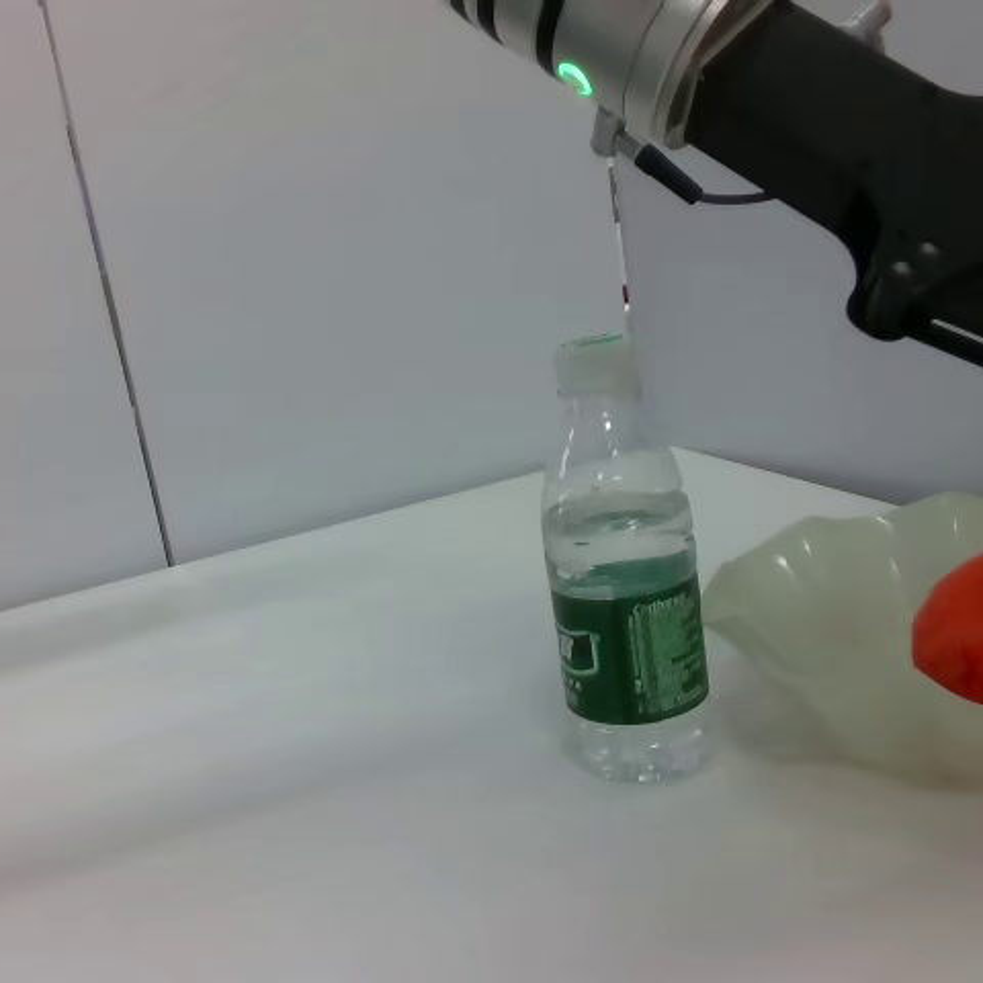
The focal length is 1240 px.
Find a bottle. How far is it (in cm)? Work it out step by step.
Pixel: (615, 510)
Endpoints: (594, 339), (649, 782)
Size in the image = sqrt((649 - 594)**2 + (782 - 339)**2) = 446 px
Real size ~ 17.7 cm
Depth = focal length * real size / size in the image = 1240 * 17.7 / 446 = 49.2 cm
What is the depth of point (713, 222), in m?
0.912
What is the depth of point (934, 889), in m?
0.408
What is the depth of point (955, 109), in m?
0.360
